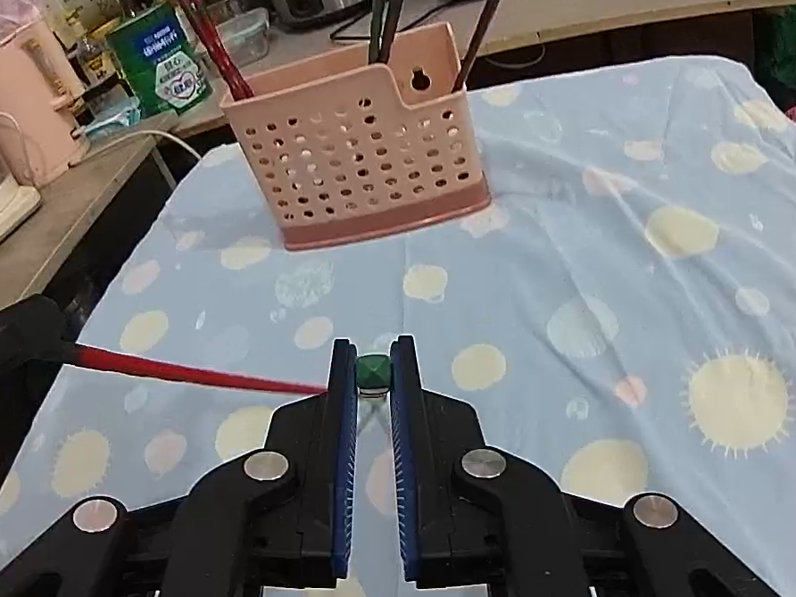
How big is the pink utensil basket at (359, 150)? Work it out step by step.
Actual span ≈ 17.8 cm
Opposite edges: (254, 173), (469, 113)
Apparent span = √((469 − 254)² + (173 − 113)²) = 223 px
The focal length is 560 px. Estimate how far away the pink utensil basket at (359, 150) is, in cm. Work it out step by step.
Distance = focal length × actual span / apparent span = 560 × 17.8 / 223 = 44.7 cm
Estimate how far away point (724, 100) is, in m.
0.458
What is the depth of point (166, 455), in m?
0.335
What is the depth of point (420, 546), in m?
0.066
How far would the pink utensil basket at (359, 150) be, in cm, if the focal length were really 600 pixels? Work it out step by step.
Distance = focal length × actual span / apparent span = 600 × 17.8 / 223 = 47.9 cm
